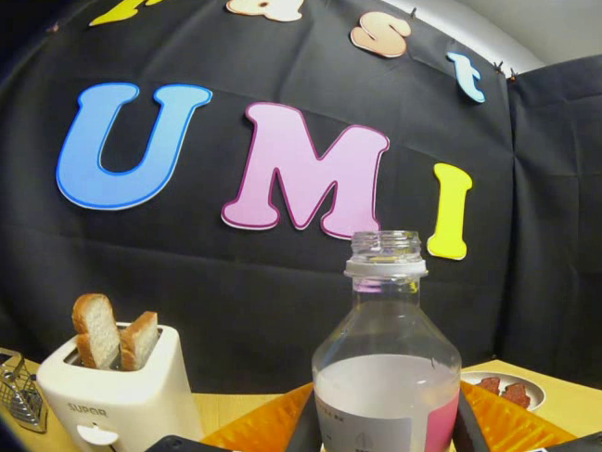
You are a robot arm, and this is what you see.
depth from camera for the surface at (583, 291)
Report lengths in inches.
Approximately 25.7 inches.
I'd like the distance from the camera to the surface at (522, 113). Report lengths in inches.
Roughly 40.9 inches from the viewpoint.
the depth at the surface at (224, 267)? Report lengths in inches.
It's roughly 20.6 inches from the lens.
Who is nearer to the camera, the surface at (154, 296) or the surface at (480, 360)?
The surface at (154, 296) is closer.
